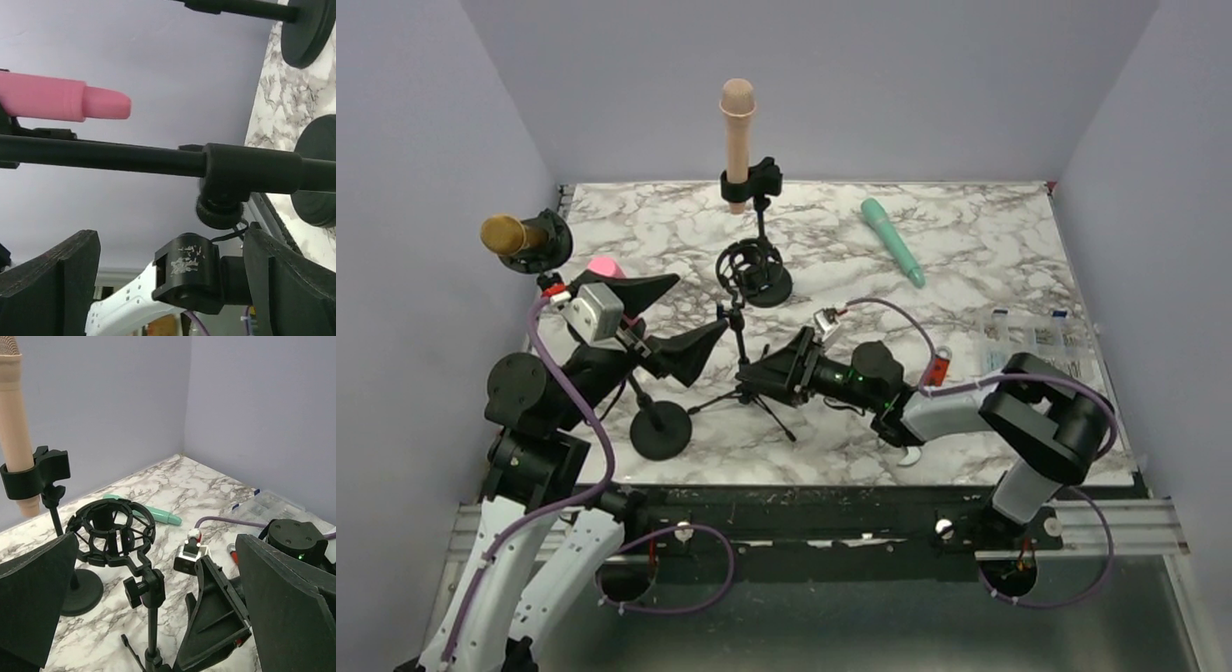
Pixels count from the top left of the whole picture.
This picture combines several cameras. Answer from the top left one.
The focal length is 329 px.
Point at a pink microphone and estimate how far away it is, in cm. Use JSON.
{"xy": [42, 92], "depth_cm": 24.1}
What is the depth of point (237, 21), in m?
0.536
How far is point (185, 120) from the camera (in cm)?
61.2
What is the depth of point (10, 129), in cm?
26.3
